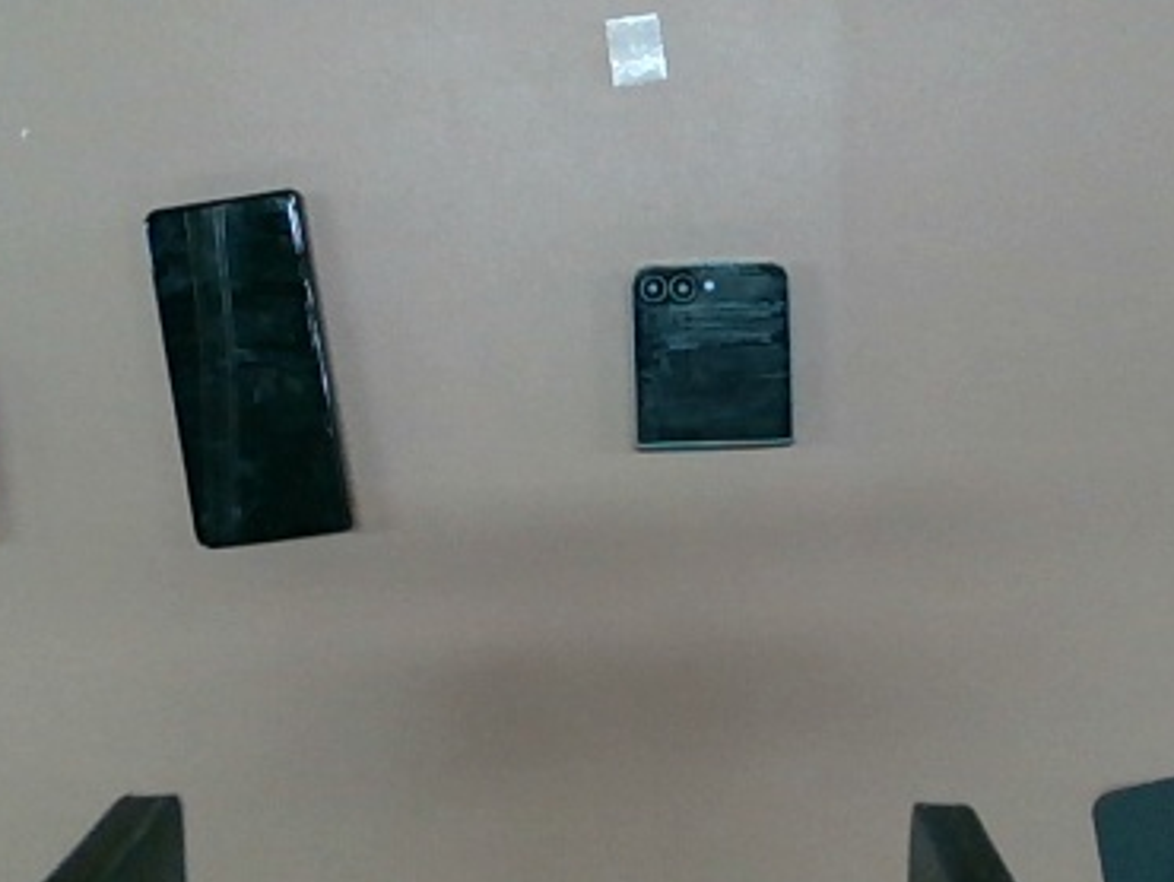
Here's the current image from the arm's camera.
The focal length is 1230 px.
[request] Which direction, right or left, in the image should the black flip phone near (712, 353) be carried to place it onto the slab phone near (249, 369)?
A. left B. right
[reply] A.
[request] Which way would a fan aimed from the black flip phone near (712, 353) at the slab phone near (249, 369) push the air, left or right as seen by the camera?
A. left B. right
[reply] A.
